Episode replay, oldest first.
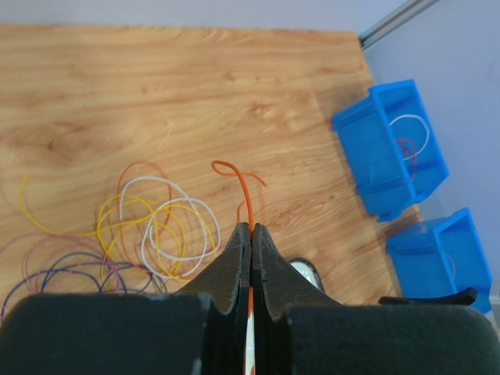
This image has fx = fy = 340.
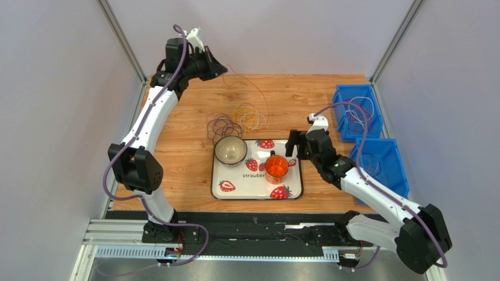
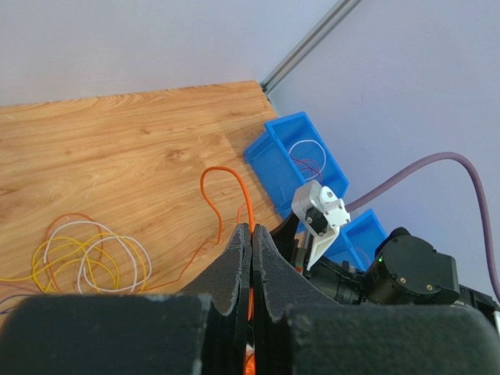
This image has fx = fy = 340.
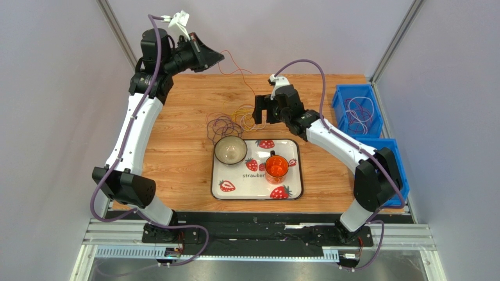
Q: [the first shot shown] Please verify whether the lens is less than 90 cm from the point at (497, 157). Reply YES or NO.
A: YES
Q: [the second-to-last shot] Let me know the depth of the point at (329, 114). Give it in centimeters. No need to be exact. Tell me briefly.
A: Estimated at 90 cm.
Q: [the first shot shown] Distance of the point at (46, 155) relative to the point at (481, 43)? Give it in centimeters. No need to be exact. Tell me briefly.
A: approx 78 cm
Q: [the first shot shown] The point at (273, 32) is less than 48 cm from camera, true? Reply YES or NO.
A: NO
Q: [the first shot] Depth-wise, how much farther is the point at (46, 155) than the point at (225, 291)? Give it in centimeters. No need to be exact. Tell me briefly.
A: Roughly 31 cm.
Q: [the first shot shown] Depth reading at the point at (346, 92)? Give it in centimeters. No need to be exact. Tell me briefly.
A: About 72 cm from the camera.
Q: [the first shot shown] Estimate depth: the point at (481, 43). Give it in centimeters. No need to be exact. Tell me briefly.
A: The point at (481, 43) sits about 66 cm away.
